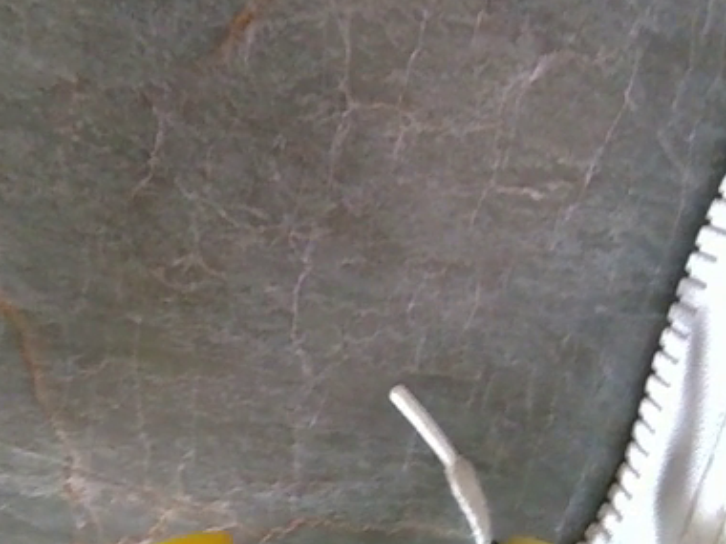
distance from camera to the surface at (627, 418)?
It's about 0.145 meters away.
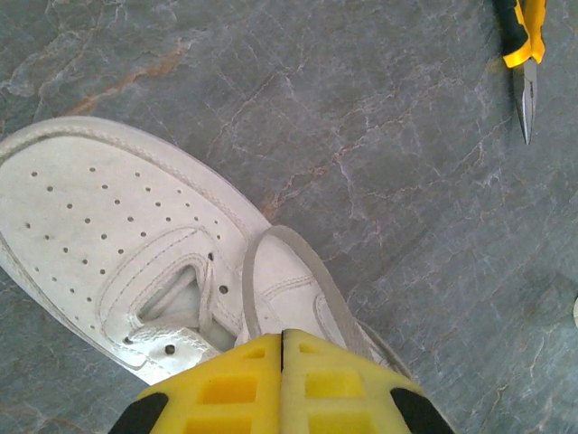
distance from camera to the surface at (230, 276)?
It's about 0.144 meters away.
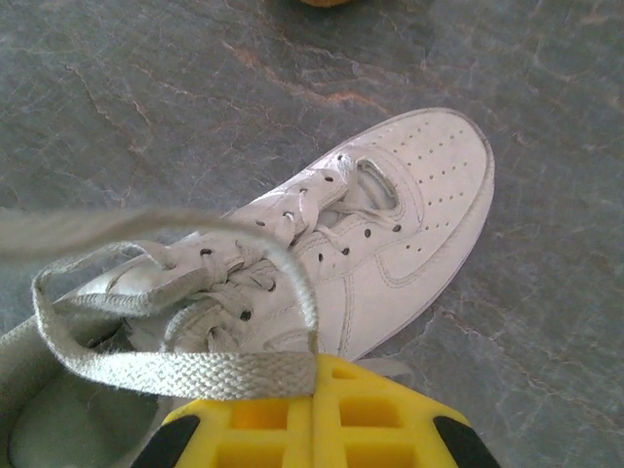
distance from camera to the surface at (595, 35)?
It's about 0.277 meters away.
